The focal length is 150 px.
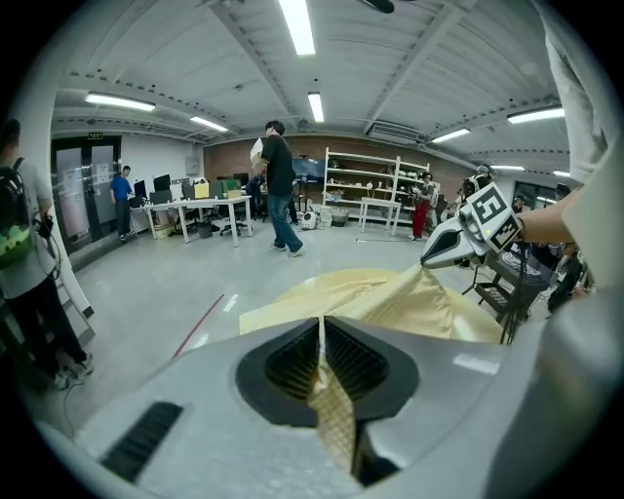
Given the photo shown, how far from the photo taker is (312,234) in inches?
118.06

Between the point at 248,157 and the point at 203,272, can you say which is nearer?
the point at 203,272

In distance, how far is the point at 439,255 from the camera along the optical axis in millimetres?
238

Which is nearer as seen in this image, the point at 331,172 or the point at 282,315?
the point at 282,315

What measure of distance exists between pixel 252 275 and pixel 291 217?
7.769ft

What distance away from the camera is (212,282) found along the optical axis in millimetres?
1414

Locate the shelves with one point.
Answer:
[365,185]

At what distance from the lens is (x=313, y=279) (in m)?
0.420

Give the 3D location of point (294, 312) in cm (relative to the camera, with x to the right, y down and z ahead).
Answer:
(-4.9, 14.1, 29.6)

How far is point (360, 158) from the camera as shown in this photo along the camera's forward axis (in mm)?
3686

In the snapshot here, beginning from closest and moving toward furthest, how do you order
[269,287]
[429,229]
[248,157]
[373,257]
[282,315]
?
[282,315] < [269,287] < [373,257] < [429,229] < [248,157]

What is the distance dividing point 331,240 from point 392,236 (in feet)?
5.070

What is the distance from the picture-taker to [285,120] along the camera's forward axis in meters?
3.375

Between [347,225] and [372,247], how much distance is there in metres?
1.369

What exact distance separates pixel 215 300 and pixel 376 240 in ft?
9.293

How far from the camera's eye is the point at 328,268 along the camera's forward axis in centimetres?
185.6

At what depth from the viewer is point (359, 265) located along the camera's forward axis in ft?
6.385

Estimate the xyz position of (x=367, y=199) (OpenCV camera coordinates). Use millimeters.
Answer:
(1161, -1118, 3296)
